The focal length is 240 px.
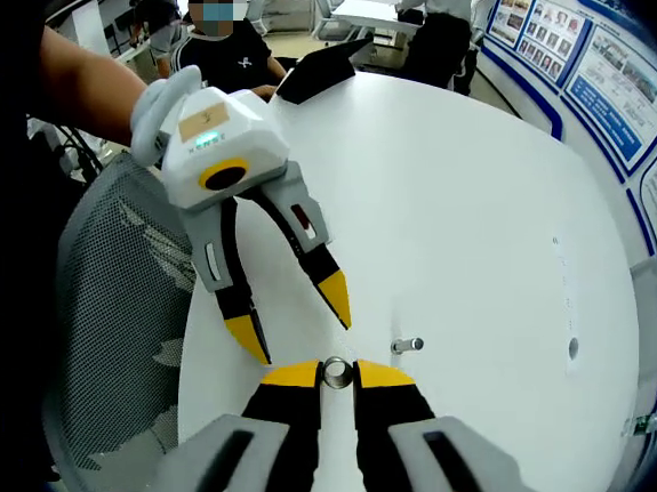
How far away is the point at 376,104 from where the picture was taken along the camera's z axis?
444mm

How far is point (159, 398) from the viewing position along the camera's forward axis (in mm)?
205

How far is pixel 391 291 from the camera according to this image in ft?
0.87

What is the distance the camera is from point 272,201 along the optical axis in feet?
0.52

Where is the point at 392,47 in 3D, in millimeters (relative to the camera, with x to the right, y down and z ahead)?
(893, -2907, 2543)

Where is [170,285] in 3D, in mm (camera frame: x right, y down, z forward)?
(-202, 50, 259)

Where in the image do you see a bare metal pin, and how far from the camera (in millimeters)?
(408,344), 196 millimeters

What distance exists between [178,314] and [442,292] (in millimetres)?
340

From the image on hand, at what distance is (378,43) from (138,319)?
3.96m

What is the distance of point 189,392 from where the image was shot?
20.3cm

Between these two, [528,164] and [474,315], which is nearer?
[474,315]

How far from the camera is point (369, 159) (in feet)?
1.18

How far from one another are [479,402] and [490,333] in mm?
90

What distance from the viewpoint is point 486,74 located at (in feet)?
7.79

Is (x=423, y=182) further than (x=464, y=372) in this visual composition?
Yes

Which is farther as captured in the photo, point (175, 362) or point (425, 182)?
point (425, 182)

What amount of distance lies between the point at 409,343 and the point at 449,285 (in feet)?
0.39

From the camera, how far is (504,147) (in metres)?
0.42
